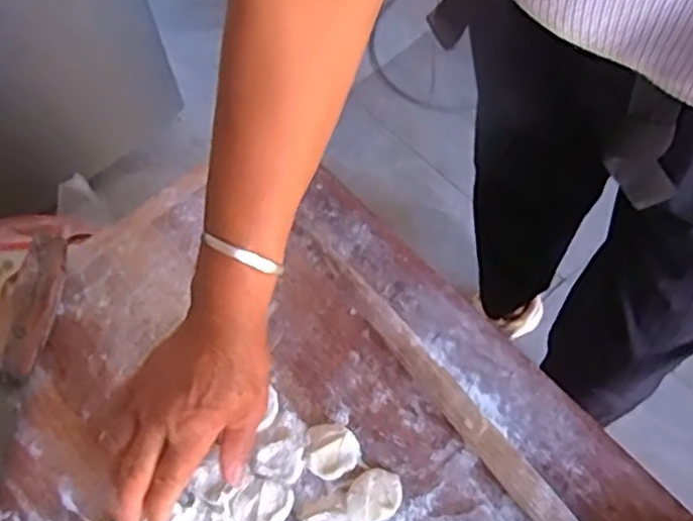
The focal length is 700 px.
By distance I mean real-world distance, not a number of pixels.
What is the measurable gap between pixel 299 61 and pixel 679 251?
14.30 inches

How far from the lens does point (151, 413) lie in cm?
43.5

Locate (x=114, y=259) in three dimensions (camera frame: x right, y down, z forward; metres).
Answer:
(-0.188, 0.004, 0.585)

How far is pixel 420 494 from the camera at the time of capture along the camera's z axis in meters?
0.47

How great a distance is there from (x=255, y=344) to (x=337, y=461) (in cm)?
10.8

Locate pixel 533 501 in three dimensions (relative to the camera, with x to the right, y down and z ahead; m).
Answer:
(0.125, 0.162, 0.448)

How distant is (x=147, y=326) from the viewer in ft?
1.82

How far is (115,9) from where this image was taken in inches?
49.48

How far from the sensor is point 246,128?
42.2cm

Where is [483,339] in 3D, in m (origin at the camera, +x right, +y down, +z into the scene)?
(0.105, 0.064, 0.533)

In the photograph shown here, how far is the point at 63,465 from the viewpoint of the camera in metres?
0.50

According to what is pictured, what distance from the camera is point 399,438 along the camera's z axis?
0.50 meters

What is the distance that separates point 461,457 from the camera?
48.8 cm

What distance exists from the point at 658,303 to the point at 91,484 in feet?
1.64

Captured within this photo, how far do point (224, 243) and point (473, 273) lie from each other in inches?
33.78

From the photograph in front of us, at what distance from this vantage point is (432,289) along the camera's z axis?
560mm
